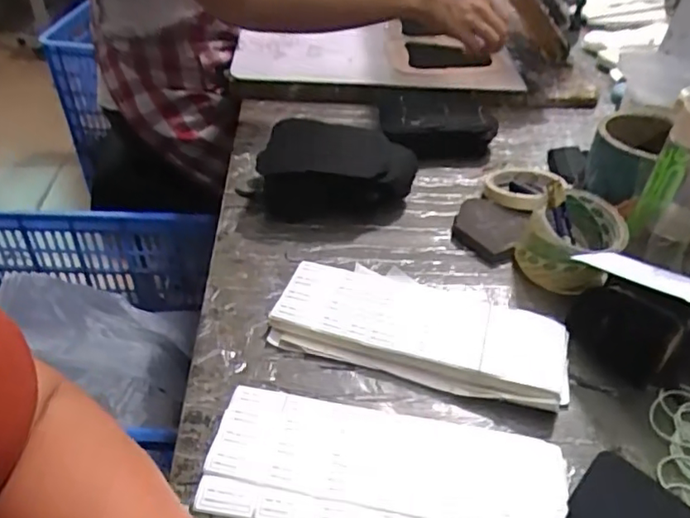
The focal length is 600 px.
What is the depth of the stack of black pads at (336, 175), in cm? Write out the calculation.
Edges: (259, 174), (410, 150)
Actual size ≈ 17.7 cm
Size in pixels = √((410 − 259)² + (174 − 150)²) = 153 px
Distance = focal length × actual size / size in pixels = 600 × 17.7 / 153 = 69.4 cm
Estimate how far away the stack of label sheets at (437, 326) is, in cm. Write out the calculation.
Edges: (277, 300), (567, 372)
Actual size ≈ 27.6 cm
Size in pixels = √((567 − 277)² + (372 − 300)²) = 299 px
Distance = focal length × actual size / size in pixels = 600 × 27.6 / 299 = 55.4 cm
